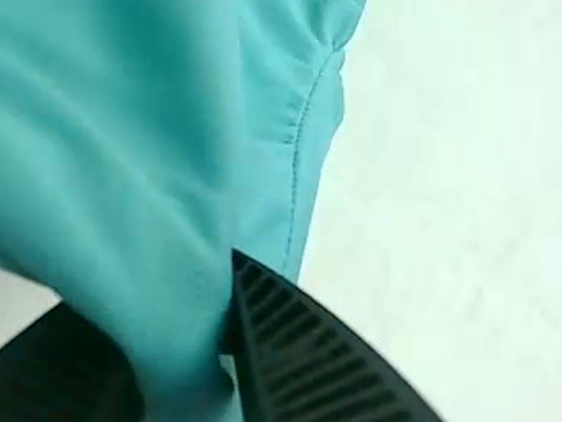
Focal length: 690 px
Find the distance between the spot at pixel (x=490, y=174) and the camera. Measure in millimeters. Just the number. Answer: 298
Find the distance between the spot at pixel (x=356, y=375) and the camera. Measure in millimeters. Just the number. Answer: 98
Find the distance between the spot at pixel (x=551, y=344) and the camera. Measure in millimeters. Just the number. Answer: 314
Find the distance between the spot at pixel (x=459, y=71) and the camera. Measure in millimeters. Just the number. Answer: 290
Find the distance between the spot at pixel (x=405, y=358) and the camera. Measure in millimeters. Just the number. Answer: 301
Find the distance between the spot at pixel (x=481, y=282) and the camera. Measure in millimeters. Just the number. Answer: 304
